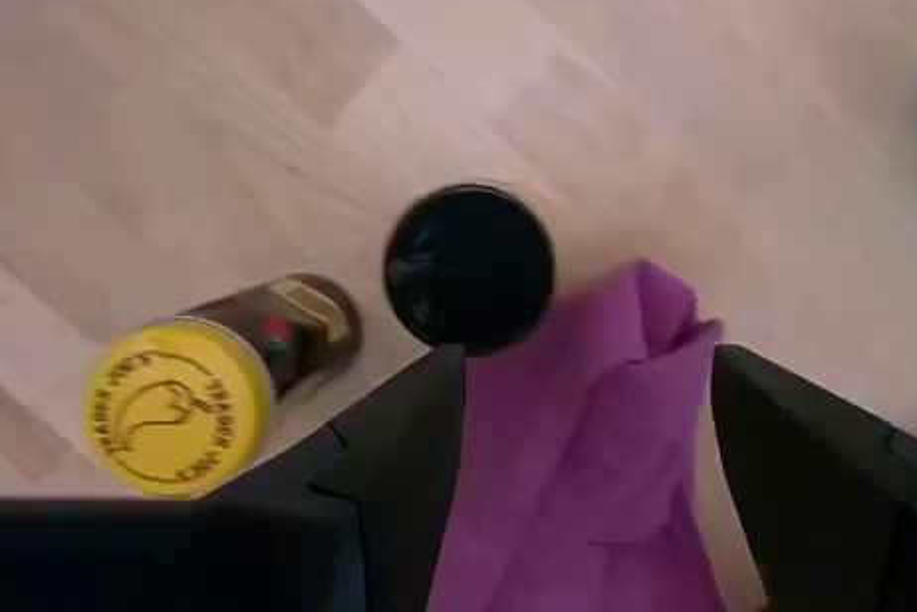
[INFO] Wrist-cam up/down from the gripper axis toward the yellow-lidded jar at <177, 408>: down
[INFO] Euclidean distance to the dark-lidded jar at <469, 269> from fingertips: 6 centimetres
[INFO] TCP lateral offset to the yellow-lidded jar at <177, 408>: 11 centimetres left
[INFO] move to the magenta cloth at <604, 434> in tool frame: 2 centimetres right, 8 centimetres down, 9 centimetres forward
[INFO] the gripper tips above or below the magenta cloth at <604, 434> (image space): above
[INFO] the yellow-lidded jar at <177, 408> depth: 17 centimetres
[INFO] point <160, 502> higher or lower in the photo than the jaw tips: lower
